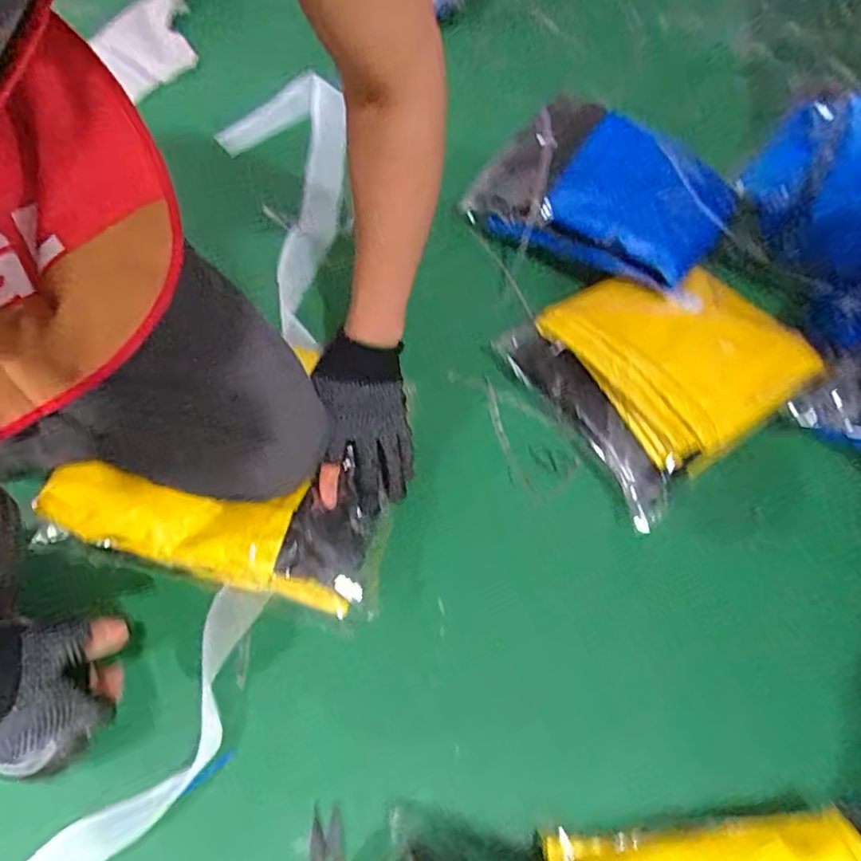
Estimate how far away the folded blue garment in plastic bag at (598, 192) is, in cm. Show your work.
Edges: (505, 146), (713, 250)
Actual size ≈ 28.4 cm
Apparent size = √((713 − 505)² + (250 − 146)²) = 233 px
Focal length ≈ 620 px
Depth = focal length × actual size ÷ apparent size = 620 × 28.4 ÷ 233 = 75.6 cm
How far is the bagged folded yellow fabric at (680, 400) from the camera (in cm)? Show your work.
Edges: (631, 519), (820, 355)
Actual size ≈ 27.1 cm
Apparent size = √((820 − 631)² + (519 − 355)²) = 250 px
Depth = focal length × actual size ÷ apparent size = 620 × 27.1 ÷ 250 = 67.2 cm
